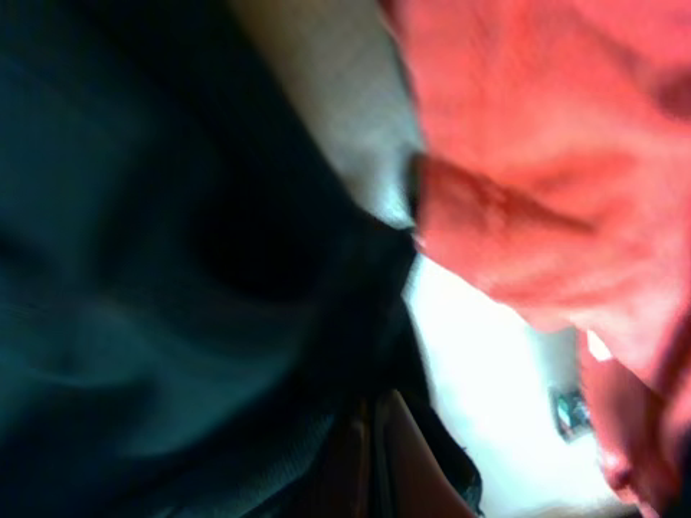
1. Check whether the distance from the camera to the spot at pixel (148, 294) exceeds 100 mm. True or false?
true
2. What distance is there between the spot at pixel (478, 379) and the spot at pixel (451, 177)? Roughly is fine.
80 mm
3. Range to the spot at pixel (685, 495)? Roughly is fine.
135 mm
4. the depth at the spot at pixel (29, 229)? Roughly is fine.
106 mm
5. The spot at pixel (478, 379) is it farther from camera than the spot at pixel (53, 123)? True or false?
true
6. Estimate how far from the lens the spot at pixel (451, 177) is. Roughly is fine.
105 mm
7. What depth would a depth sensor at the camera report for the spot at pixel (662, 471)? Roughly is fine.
149 mm
